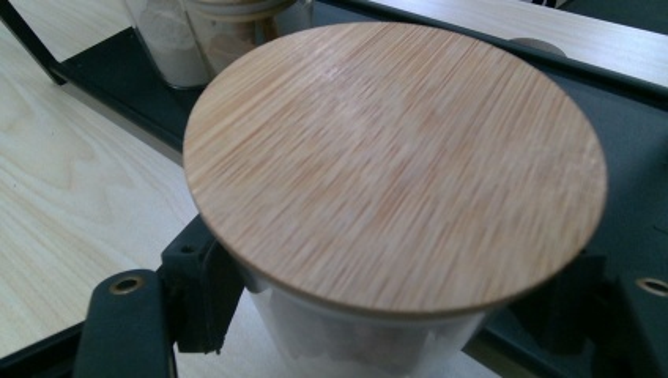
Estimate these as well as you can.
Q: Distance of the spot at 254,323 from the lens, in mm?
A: 147 mm
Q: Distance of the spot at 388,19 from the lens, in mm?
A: 279 mm
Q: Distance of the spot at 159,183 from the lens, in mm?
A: 196 mm
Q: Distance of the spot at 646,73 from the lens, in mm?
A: 255 mm
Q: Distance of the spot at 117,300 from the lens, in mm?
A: 59 mm
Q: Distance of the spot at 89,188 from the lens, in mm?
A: 195 mm
